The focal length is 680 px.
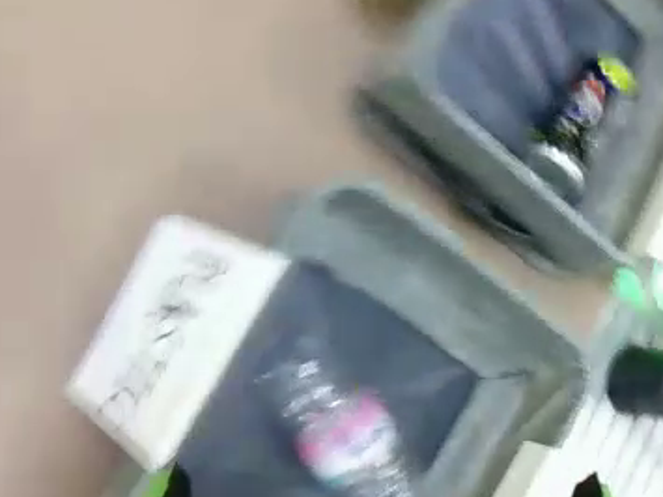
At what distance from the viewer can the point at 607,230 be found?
0.506m

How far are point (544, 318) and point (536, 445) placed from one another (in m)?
0.088

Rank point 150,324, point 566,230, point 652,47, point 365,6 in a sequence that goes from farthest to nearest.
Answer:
point 652,47
point 365,6
point 566,230
point 150,324

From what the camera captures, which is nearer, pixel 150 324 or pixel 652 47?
pixel 150 324

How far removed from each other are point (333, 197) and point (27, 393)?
233mm

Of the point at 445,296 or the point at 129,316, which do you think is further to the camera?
the point at 445,296

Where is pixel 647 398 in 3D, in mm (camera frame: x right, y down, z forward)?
(334, 152, 650)

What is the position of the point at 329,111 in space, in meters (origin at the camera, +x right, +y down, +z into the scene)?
(-0.001, -0.099, 0.479)

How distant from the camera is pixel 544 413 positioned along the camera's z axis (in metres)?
0.439

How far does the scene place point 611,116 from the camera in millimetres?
500

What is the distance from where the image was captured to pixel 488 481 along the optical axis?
0.451 meters

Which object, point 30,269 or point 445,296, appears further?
point 445,296

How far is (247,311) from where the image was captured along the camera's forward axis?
1.131ft

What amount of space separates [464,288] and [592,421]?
35.1 cm

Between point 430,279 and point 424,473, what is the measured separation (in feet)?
0.468

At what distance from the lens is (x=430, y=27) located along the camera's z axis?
0.395 m

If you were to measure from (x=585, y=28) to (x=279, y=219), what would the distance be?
0.326 metres

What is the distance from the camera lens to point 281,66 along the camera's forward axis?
47.2cm

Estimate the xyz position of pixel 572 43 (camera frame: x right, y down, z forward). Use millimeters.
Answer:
(204, -178, 539)

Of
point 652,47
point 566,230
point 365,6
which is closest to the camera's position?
point 566,230

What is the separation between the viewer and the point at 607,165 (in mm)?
526

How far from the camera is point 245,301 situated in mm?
347

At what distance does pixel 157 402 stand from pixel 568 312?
33.7 centimetres
